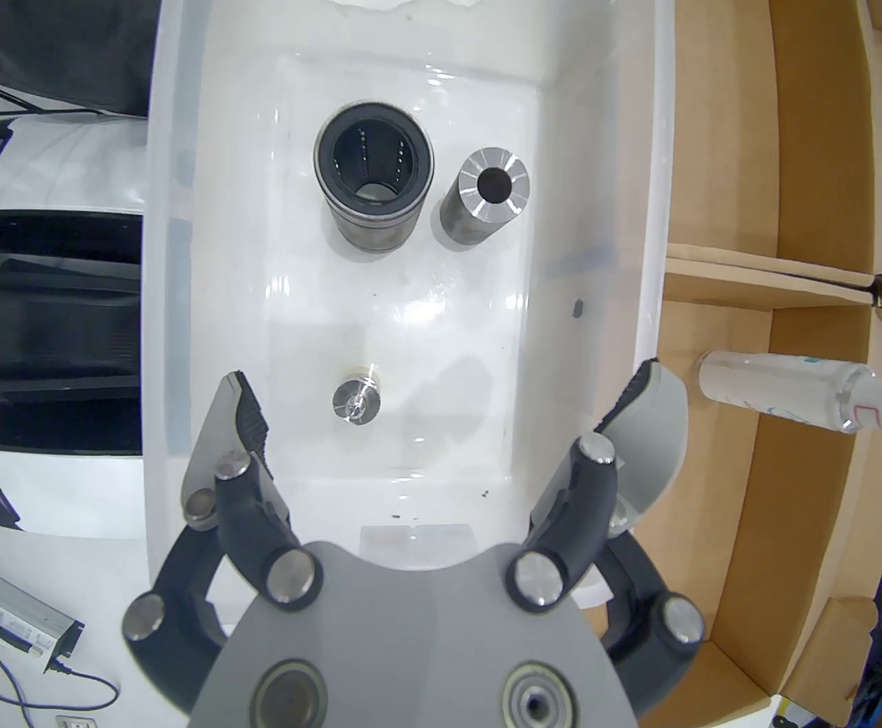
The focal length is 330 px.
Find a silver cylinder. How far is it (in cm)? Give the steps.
Location: (483, 196)
Endpoints: (462, 243), (511, 152)
Size in the image = sqrt((511 - 462)**2 + (243 - 152)**2) = 103 px
True size ~ 5.7 cm
Distance from the camera = focal length * true size / size in the image = 330 * 5.7 / 103 = 18.3 cm
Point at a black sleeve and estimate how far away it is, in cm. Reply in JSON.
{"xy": [372, 187], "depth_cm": 19.6}
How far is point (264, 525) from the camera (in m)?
0.071
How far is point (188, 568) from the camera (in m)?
0.073
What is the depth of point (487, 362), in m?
0.230
